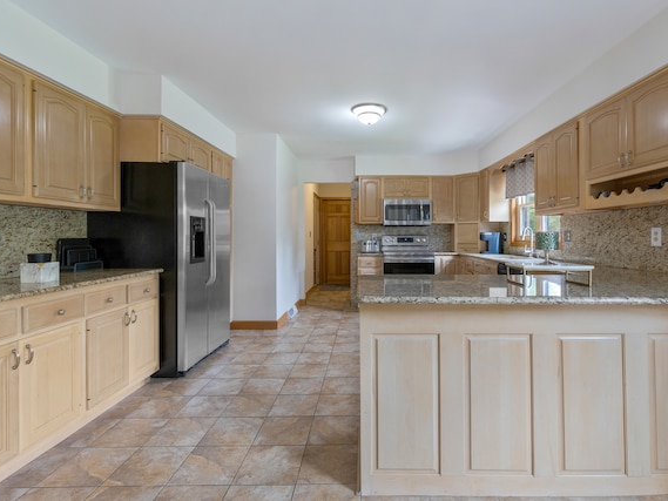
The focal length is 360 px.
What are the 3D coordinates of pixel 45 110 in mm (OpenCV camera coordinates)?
(-1771, -859, 2277)

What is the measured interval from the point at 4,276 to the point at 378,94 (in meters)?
3.00

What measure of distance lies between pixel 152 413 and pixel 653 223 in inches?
138

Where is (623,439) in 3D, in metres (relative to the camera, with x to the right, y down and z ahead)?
(1.22, 0.80, 1.45)

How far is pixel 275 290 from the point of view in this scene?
4374mm

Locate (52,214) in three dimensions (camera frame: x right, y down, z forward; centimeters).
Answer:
(-203, -26, 267)

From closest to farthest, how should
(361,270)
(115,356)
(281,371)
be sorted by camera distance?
1. (115,356)
2. (281,371)
3. (361,270)

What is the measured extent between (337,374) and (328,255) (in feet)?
18.3

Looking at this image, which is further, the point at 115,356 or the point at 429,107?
the point at 429,107

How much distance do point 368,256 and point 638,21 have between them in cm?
387

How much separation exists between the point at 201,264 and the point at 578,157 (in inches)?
123

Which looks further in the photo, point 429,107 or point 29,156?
point 429,107

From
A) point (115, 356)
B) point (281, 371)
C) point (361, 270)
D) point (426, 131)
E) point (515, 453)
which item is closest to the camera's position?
point (515, 453)

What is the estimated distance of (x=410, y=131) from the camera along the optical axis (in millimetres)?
4226

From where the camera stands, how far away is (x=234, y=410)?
239 centimetres

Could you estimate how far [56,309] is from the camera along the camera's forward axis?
1.97 metres

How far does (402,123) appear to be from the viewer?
393cm

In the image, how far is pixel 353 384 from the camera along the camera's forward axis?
2740 millimetres

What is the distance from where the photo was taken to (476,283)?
1777 mm

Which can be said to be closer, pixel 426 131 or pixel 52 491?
pixel 52 491

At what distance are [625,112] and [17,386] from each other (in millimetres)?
3671

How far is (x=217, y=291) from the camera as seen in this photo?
3.42 m

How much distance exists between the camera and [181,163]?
9.29ft
